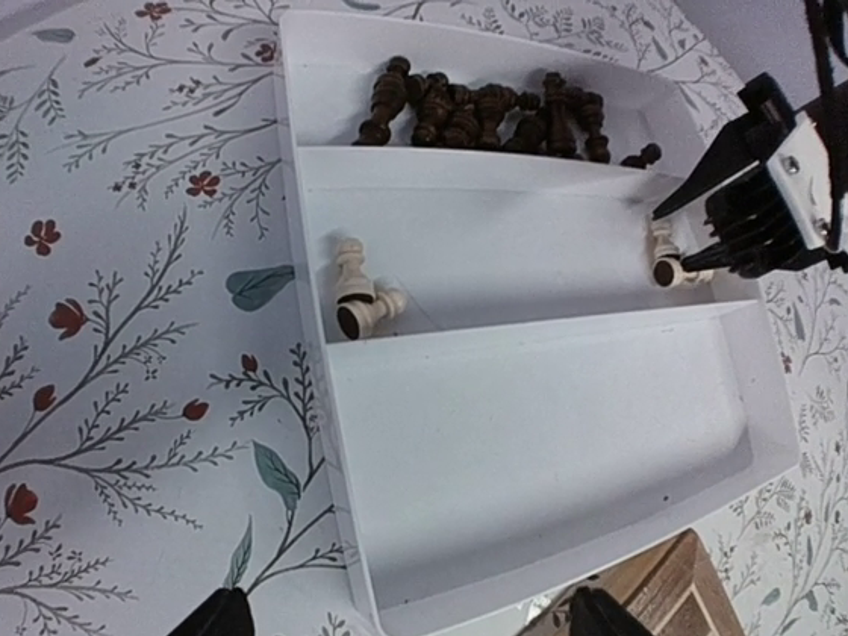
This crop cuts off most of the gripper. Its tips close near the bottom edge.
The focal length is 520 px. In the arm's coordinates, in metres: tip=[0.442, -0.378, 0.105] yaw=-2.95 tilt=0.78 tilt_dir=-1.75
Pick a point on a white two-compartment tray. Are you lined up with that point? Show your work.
White two-compartment tray: at (556, 409)
Spot straight below the gripper: (323, 560)
Offset right in the picture ≈ 0.105 m
Offset up in the picture ≈ 0.063 m
Picture right, in the arm's axes = (cos(yaw), sin(yaw)) = (cos(-2.95), sin(-2.95)) = (-0.982, -0.190)
Picture up, in the arm's axes = (-sin(yaw), cos(yaw)) = (0.190, -0.982)
Move = offset right × picture right + offset up × picture up = 0.105 × (-0.982, -0.190) + 0.063 × (0.190, -0.982) = (-0.091, -0.082) m
New position = tip + move = (0.442, -0.378) + (-0.091, -0.082) = (0.351, -0.460) m
Length of the move = √((-0.091)² + (-0.082)²) = 0.122 m
Lined up (within 0.02 m)? 0.122 ≥ 0.02, so no
